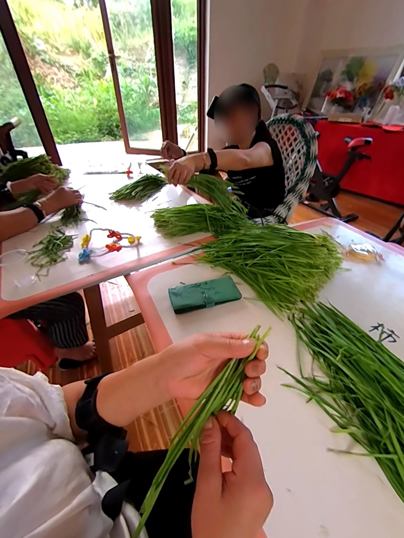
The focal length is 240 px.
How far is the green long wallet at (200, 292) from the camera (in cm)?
56.0
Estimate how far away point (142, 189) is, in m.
1.041
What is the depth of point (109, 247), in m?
0.698
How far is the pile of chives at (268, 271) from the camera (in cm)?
62.9
